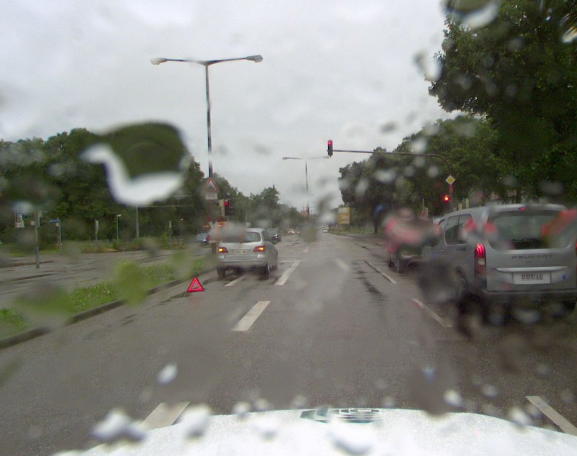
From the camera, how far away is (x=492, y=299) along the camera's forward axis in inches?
274

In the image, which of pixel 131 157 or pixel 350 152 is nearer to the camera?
pixel 350 152

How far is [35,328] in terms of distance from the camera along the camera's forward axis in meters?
7.77

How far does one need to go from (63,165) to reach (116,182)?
706cm

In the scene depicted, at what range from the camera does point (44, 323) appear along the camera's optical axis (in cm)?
793

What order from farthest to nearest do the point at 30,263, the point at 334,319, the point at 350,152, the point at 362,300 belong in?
the point at 30,263 > the point at 350,152 > the point at 362,300 > the point at 334,319

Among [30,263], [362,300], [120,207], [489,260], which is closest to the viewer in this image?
[489,260]

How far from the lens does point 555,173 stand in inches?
651

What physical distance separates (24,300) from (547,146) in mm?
16054

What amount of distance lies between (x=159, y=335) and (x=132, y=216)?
65.0m

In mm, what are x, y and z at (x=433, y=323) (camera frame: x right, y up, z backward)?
(2251, -1437, -7162)

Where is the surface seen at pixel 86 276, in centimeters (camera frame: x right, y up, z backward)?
(-514, -123, -1301)

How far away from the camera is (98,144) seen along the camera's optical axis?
73.3 metres

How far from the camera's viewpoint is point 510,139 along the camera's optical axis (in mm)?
17474

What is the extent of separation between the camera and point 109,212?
234ft

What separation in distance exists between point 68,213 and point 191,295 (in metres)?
65.2

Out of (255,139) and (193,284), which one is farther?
(255,139)

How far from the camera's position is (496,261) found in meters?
6.95

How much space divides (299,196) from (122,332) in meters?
50.6

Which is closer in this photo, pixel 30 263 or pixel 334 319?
pixel 334 319

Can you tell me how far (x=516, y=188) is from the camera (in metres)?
19.2

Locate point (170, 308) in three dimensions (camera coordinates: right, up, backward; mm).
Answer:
(-2629, -1816, -11316)

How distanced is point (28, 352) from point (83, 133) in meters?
71.4
